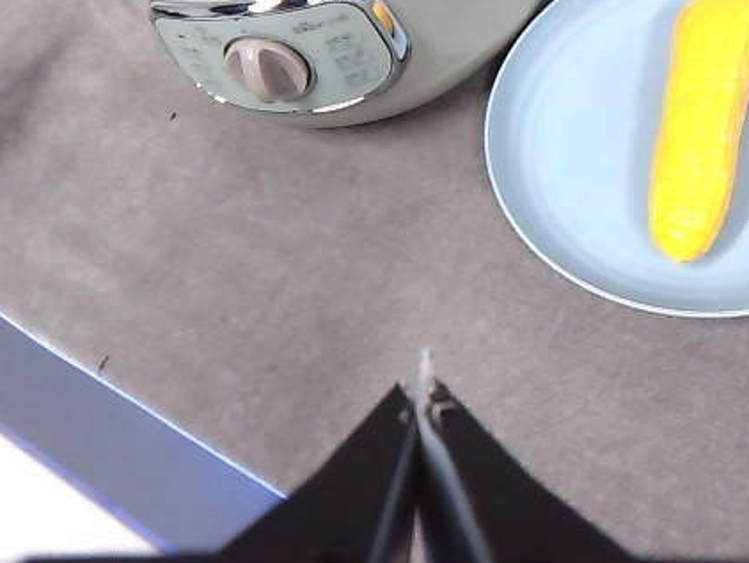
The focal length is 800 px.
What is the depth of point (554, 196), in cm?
38.8
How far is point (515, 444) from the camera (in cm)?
35.1
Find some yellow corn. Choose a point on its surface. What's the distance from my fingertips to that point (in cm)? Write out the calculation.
Where the fingertips would meet: pixel (420, 400), depth ≈ 13.4 cm
Yellow corn: pixel (723, 25), depth ≈ 36.0 cm
Forward = object depth - fingertip depth = 36.0 - 13.4 = 22.6 cm
Right of the fingertips ≈ 13.6 cm
Down from the fingertips ≈ -12.5 cm
Total distance = √(forward² + right² + down²) = √(22.6² + 13.6² + (-12.5)²) = 29.2 cm
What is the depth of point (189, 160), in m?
0.478
